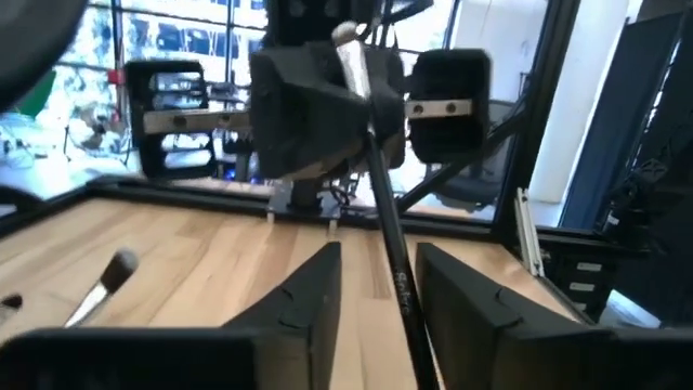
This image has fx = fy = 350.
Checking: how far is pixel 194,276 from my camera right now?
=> approximately 411 mm
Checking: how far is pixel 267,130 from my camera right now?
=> approximately 132 mm
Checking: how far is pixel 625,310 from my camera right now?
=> approximately 2066 mm
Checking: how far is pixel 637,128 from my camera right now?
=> approximately 2295 mm
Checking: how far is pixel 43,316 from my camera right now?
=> approximately 316 mm
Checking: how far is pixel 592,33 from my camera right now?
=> approximately 3372 mm
